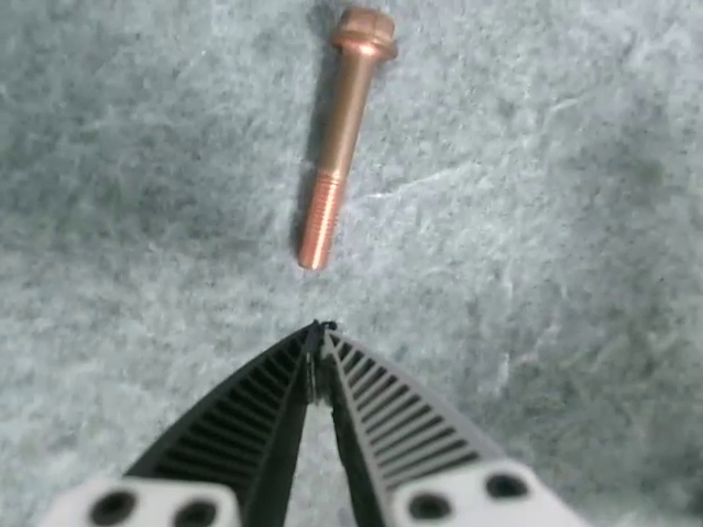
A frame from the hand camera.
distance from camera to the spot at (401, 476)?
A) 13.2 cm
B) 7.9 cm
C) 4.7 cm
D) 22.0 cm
B
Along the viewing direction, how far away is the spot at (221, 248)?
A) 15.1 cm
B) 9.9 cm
A
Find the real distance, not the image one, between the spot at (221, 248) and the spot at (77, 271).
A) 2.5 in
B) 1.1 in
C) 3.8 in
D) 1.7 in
D
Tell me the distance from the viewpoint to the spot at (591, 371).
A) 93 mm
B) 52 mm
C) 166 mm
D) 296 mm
C
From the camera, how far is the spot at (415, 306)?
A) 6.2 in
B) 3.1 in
A
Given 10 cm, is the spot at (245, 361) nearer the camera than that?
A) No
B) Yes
A
